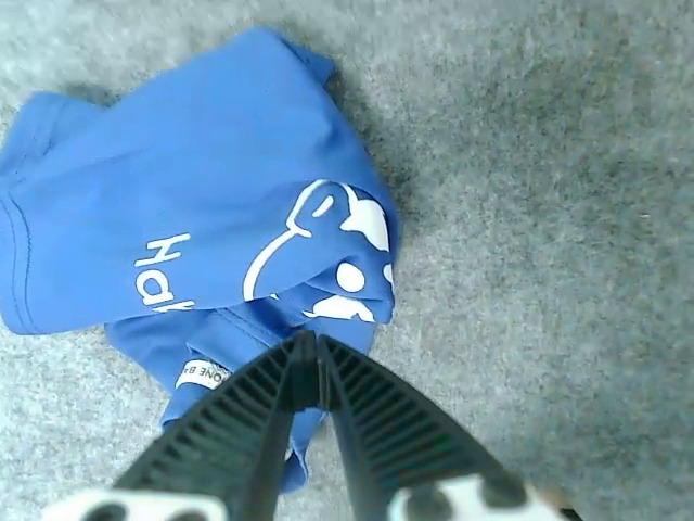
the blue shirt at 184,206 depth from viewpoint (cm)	20
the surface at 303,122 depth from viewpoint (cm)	19
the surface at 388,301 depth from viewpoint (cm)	17
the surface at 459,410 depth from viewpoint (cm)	24
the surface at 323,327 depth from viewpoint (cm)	23
